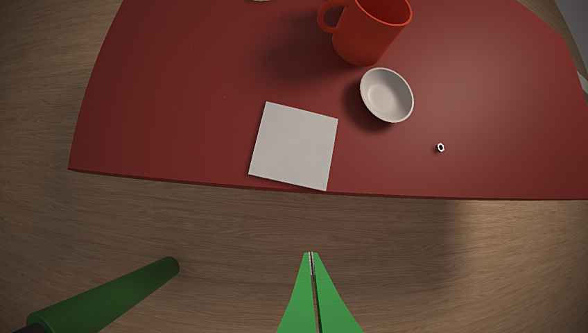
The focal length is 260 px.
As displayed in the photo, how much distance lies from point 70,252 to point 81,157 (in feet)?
3.37

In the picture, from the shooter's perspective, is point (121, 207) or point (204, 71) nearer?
point (204, 71)

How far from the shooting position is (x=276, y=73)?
1.201 feet

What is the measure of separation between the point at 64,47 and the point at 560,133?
2.31 metres

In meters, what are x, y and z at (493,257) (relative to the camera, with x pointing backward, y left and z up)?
(-1.162, -1.168, -0.530)

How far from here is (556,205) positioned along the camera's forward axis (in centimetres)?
133.2

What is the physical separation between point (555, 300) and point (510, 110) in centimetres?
225.2

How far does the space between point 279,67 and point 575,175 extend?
0.88m

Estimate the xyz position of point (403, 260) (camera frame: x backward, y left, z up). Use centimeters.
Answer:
(-108.8, -50.9, -43.5)

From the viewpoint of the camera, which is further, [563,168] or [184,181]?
[563,168]

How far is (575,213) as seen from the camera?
1380mm

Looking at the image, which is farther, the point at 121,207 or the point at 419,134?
the point at 121,207

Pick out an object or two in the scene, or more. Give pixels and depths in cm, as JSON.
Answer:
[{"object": "tile", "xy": [294, 146], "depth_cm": 34.5}, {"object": "mug", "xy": [364, 30], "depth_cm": 30.9}, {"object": "nut", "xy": [441, 148], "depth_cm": 38.1}, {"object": "bowl", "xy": [387, 94], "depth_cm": 38.2}]

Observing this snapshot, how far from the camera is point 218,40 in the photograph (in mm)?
364

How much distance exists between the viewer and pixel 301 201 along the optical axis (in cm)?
107.5

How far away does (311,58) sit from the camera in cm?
37.9

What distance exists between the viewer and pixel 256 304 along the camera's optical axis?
0.97 meters

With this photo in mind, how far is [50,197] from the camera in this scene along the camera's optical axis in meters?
0.90
